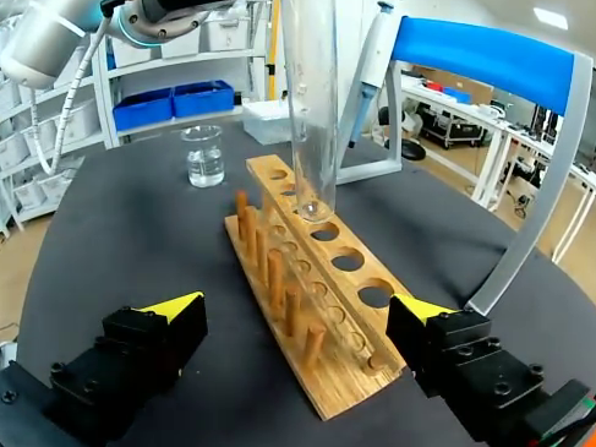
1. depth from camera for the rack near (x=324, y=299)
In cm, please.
21.6
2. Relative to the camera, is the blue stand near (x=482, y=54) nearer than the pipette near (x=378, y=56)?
Yes
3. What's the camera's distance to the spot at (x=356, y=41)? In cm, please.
219.9
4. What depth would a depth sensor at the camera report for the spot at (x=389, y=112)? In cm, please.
38.2
